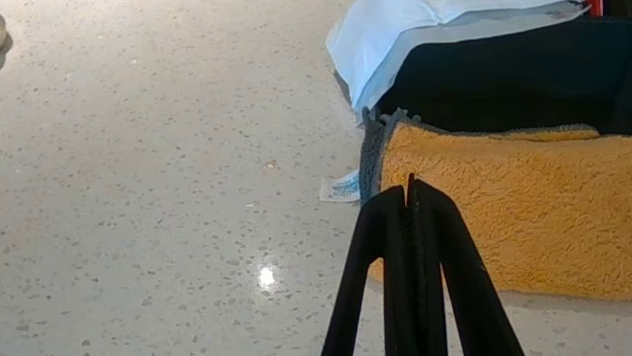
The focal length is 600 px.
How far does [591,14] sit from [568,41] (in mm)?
36

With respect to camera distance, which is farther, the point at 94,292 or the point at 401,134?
the point at 401,134

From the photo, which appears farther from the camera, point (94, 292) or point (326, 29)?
point (326, 29)

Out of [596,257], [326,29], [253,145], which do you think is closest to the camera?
[596,257]

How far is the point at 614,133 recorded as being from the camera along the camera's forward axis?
0.363 m

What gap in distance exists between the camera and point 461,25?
0.346 m

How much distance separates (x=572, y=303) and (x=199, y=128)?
0.242 m

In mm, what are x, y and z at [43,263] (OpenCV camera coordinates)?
(-135, 43, 304)

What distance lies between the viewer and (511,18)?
35.1 centimetres

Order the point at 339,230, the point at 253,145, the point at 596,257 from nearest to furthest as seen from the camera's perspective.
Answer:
the point at 596,257
the point at 339,230
the point at 253,145

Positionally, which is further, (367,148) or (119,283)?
(367,148)

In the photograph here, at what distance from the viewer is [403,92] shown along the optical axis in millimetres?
366

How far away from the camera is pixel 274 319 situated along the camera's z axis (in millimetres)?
266

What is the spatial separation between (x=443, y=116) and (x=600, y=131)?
9.9cm

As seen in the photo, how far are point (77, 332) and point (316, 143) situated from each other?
0.168 m

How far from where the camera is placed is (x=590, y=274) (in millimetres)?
262

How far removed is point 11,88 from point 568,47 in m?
0.373

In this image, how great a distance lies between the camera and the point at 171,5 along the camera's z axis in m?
0.526

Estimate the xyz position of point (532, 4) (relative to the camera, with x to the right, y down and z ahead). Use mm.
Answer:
(125, -99, 343)

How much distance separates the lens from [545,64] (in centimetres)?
36.5

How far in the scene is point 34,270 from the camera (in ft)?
0.985

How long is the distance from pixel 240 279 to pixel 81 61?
26.0 cm

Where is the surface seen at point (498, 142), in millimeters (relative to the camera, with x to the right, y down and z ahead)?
(100, -19, 321)
